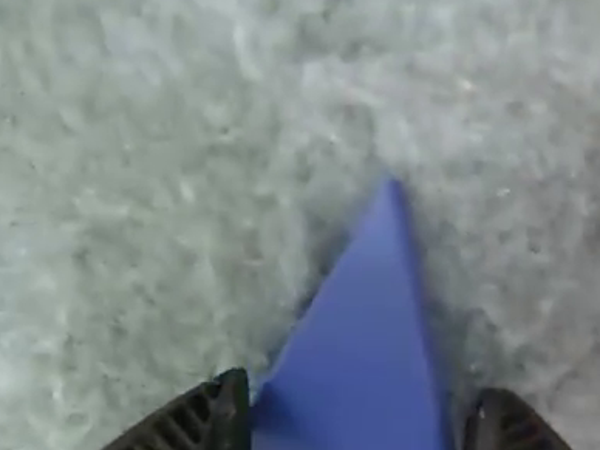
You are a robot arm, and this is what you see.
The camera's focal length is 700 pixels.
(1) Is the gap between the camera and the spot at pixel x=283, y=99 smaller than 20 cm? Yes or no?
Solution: yes
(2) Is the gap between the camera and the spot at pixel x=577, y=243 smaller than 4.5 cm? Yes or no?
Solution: no
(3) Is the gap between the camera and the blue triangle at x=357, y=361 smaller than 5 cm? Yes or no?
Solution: no
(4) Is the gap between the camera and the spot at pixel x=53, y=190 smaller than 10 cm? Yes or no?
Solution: no
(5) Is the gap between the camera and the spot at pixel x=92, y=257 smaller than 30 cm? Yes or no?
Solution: yes
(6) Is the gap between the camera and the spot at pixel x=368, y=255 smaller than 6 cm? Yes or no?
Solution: no
